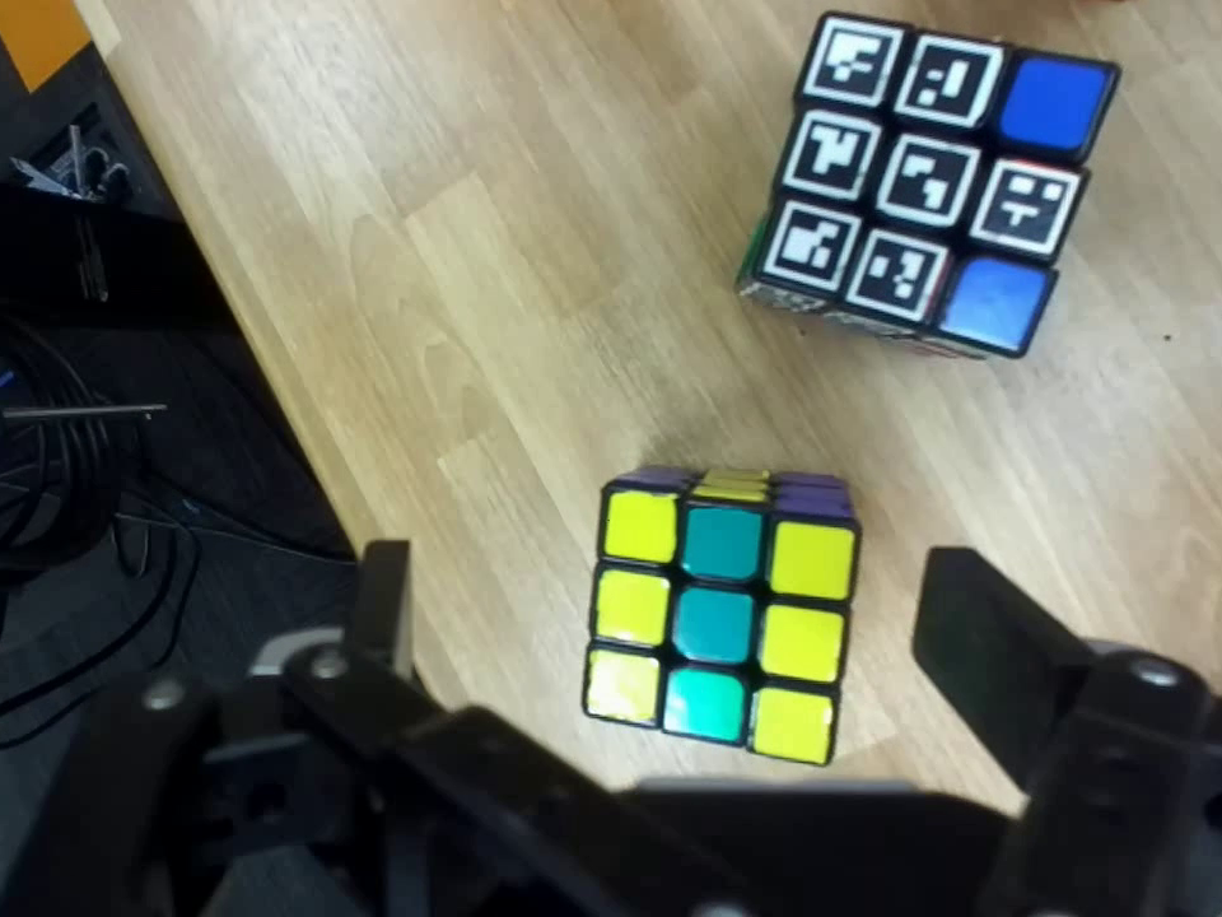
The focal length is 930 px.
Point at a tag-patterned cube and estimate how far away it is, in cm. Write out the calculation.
Location: (923, 178)
Endpoints: (788, 137), (1070, 223)
Size in pixels = √((1070 − 788)² + (223 − 137)²) = 295 px
Physical size ≈ 5.2 cm
Distance = focal length × physical size ÷ size in pixels = 930 × 5.2 ÷ 295 = 16.4 cm
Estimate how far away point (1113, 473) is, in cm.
21.9
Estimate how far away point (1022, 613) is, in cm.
13.2
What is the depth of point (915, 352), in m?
0.23
